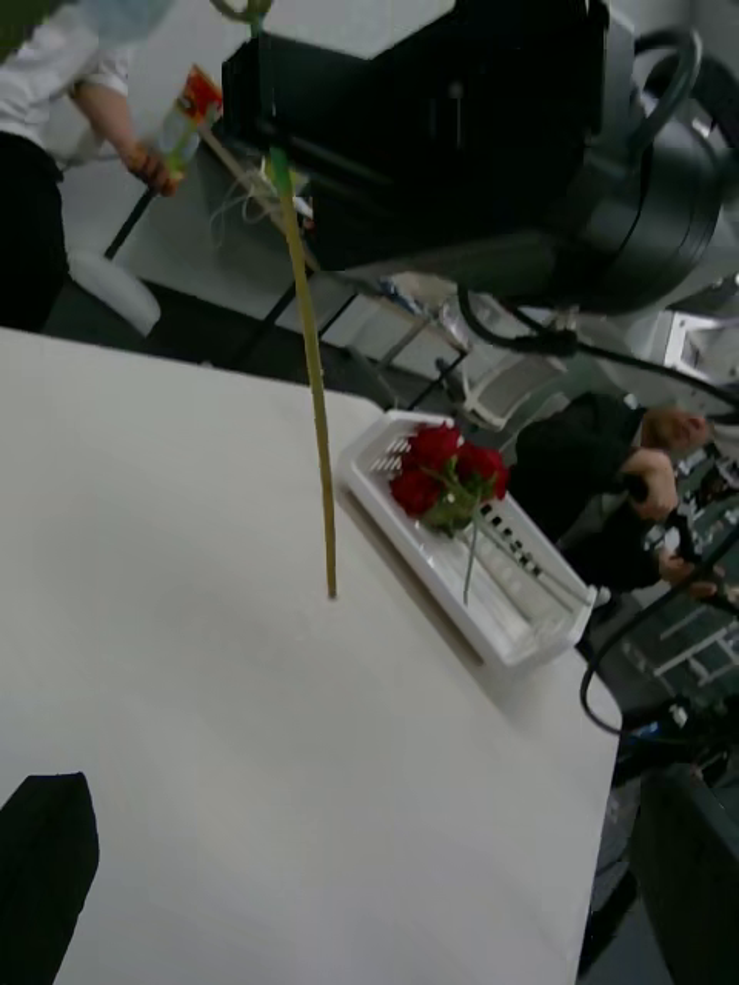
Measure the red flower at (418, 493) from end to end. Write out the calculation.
True span ≈ 6.4 cm
Edge pixels: (400, 475), (432, 507)
Span in pixels = √((432 − 400)² + (507 − 475)²) = 45 px
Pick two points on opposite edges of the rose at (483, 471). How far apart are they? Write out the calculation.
True span ≈ 7.8 cm
Edge pixels: (457, 464), (506, 477)
Span in pixels = √((506 − 457)² + (477 − 464)²) = 51 px
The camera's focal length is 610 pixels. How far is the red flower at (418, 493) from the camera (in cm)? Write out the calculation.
Depth = focal length × true span / span in pixels = 610 × 6.4 / 45 = 86.8 cm
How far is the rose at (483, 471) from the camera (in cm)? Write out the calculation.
Depth = focal length × true span / span in pixels = 610 × 7.8 / 51 = 93.3 cm
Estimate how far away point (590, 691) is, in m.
0.958
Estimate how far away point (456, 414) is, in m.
4.006
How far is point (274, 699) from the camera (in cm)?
46.4
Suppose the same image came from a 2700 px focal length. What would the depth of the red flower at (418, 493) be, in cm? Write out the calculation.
Depth = focal length × true span / span in pixels = 2700 × 6.4 / 45 = 384.0 cm
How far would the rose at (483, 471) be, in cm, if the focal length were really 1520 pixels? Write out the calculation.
Depth = focal length × true span / span in pixels = 1520 × 7.8 / 51 = 232.5 cm
